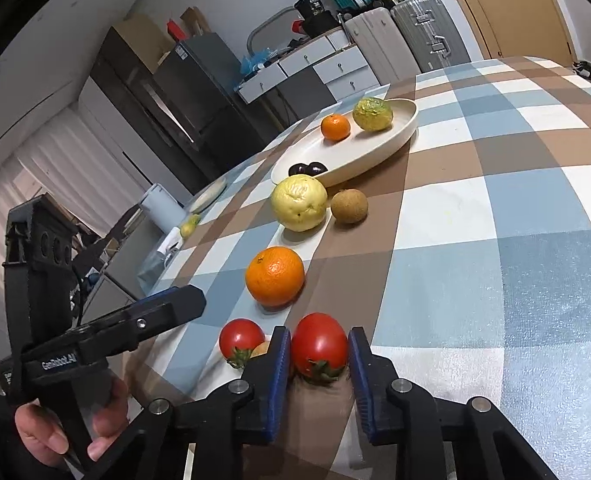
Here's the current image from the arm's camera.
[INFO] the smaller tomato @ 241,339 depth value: 144 mm
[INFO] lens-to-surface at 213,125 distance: 2221 mm
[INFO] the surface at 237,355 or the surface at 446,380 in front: the surface at 446,380
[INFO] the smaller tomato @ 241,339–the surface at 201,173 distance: 3017 mm
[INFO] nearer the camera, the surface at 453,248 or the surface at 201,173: the surface at 453,248
